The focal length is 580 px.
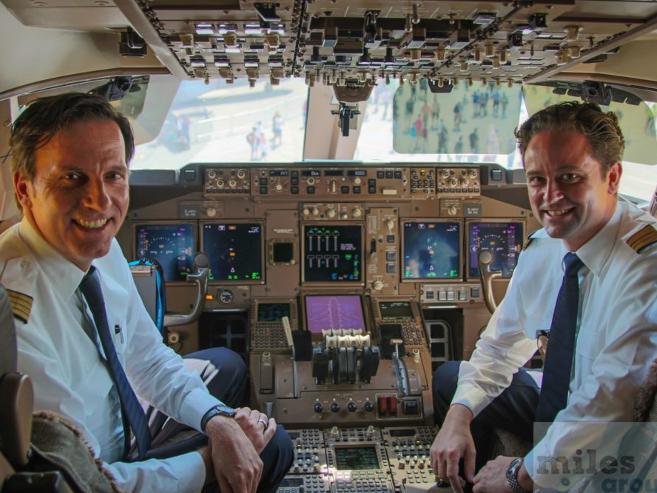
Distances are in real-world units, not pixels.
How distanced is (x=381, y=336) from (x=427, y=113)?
163cm

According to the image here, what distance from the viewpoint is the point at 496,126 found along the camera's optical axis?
13.7 feet

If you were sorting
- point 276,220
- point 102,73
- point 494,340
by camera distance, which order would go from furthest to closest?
point 276,220, point 102,73, point 494,340

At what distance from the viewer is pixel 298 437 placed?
9.20ft

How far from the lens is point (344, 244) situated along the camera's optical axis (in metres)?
3.62

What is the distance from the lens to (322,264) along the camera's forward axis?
361 cm

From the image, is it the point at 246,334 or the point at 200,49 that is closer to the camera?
the point at 200,49

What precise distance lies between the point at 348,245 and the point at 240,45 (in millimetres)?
1737

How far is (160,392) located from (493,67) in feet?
5.73

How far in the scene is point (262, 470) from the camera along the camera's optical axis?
1759 mm

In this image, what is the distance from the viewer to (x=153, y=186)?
3.46m

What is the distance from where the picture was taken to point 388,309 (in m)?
3.58

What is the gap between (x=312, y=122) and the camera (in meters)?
4.19

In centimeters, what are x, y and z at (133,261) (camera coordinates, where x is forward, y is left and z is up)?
(314, 105, -8)

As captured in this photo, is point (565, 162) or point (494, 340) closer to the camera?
point (565, 162)

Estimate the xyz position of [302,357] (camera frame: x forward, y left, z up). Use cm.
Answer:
(317, 14, -61)

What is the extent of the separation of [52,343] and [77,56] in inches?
72.2

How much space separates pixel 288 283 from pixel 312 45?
1.81m

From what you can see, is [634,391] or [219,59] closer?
[634,391]

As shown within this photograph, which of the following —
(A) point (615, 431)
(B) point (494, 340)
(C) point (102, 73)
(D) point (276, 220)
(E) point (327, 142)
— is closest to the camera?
(A) point (615, 431)

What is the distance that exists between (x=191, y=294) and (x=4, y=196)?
118 cm

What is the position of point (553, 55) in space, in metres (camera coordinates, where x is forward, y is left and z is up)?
(2.22, -0.85, 0.72)

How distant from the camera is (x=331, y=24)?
1852 millimetres
